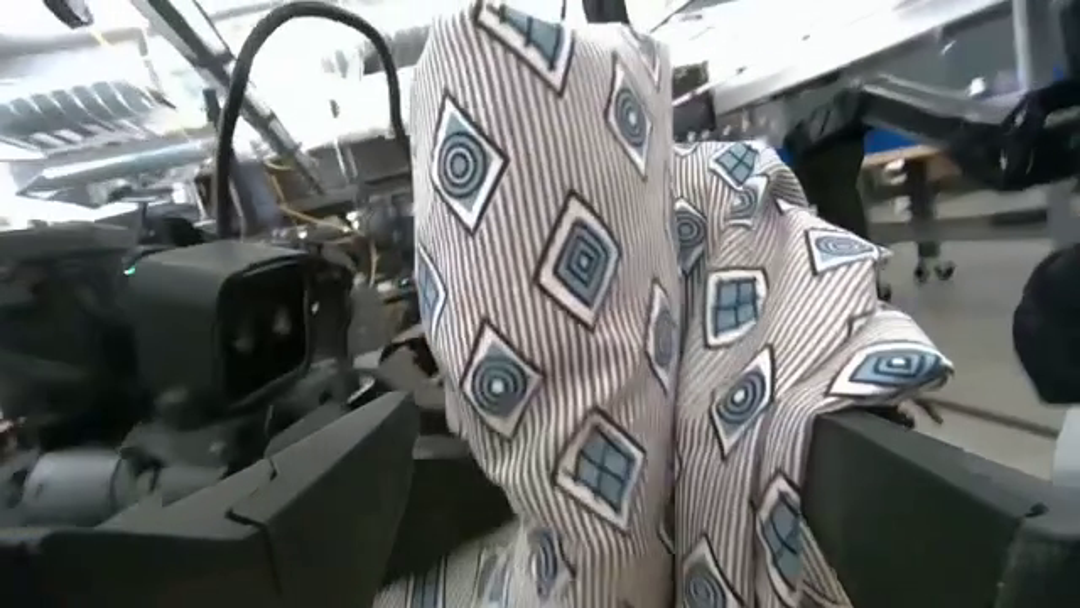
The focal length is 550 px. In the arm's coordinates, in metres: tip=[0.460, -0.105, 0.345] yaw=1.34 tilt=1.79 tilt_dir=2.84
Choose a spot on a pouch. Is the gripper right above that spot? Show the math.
Pouch: pixel (574, 338)
Going straight down, the gripper lands at: (594, 404)
Offset right in the picture: about 0.000 m
Offset up in the picture: about -0.007 m (measured in the arm's xy plane; from this camera angle, the point appears above the landing spot)
Picture right, in the arm's axes = (cos(yaw), sin(yaw)) = (cos(1.34), sin(1.34)) = (0.229, 0.973)
Picture up, in the arm's axes = (-sin(yaw), cos(yaw)) = (-0.973, 0.229)
Move = offset right * picture right + offset up * picture up = 0.000 * (0.229, 0.973) + (-0.007) * (-0.973, 0.229) = (0.007, -0.002) m
Goal = tip + move = (0.460, -0.105) + (0.007, -0.002) = (0.467, -0.107) m
Length of the move = sqrt(0.007^2 + (-0.002)^2) = 0.007 m
Lined up (within 0.02 m)? 0.007 < 0.02, so yes
